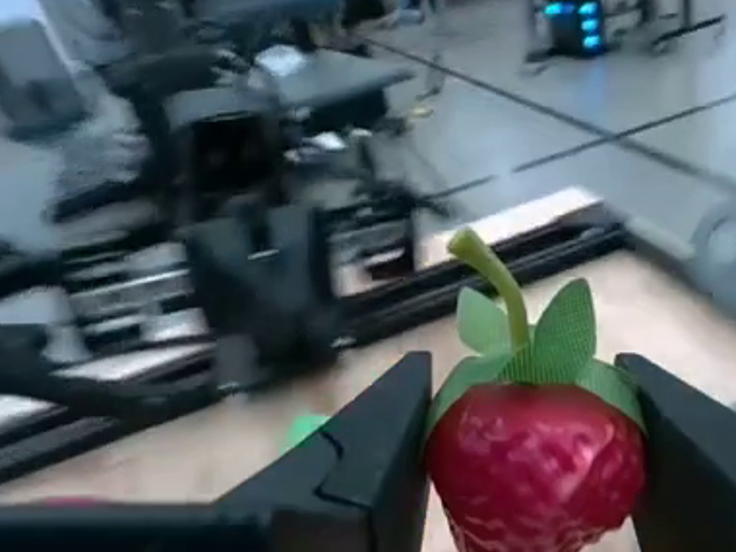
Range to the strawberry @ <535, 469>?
approx. 78 millimetres
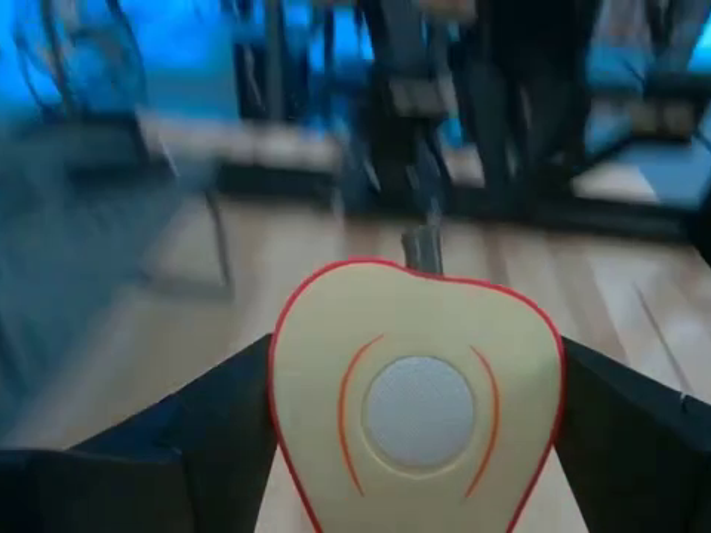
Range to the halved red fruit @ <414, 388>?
approx. 86 millimetres
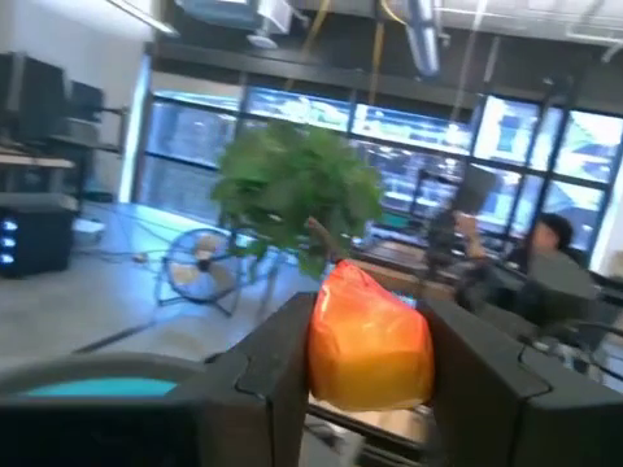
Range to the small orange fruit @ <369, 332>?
approx. 83 millimetres
